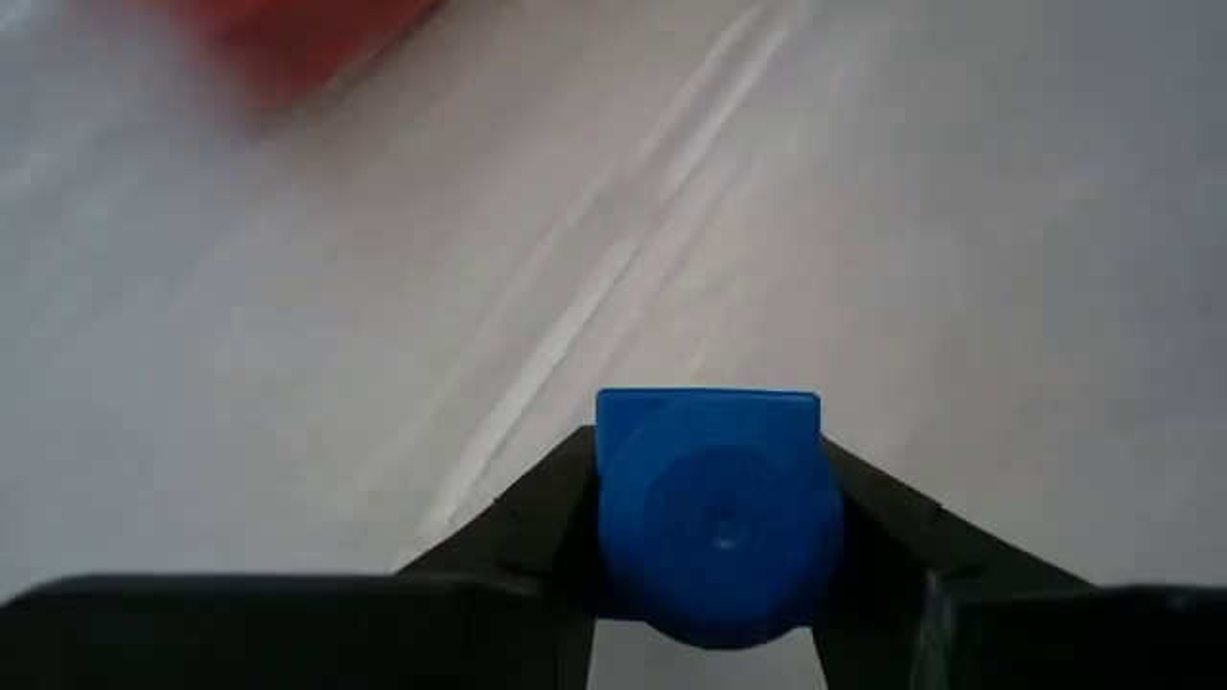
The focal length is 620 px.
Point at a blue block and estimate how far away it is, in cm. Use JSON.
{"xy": [714, 516], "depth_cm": 6.7}
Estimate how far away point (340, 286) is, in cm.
17.1
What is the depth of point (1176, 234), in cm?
19.4
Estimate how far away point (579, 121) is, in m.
0.195
